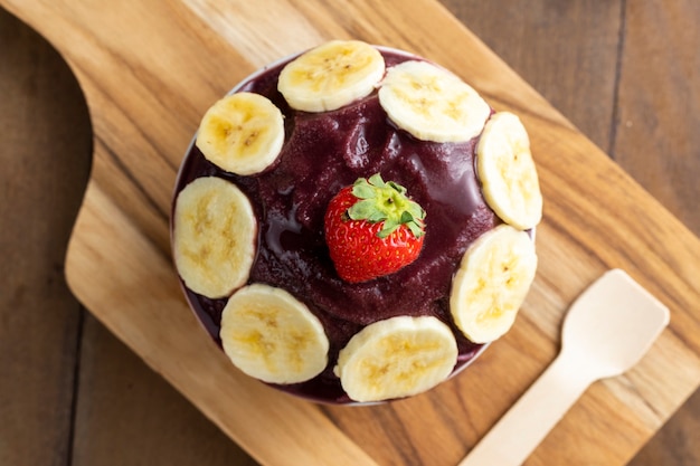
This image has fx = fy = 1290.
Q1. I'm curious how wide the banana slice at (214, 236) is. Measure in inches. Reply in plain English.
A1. Looks like 1.1 inches.

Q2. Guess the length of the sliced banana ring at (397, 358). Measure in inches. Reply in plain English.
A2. Looks like 1.6 inches.

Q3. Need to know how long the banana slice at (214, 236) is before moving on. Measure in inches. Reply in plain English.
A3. Best guess, 1.6 inches.

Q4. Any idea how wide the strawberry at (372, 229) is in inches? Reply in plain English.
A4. roughly 1.2 inches

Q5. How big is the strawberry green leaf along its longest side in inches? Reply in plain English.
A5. Best guess, 0.9 inches.

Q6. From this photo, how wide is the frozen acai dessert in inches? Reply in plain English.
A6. 4.7 inches

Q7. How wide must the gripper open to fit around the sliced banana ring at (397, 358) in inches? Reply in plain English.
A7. About 1.0 inches, judging by the image.

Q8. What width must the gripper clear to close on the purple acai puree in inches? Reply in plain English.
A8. Approximately 4.5 inches.

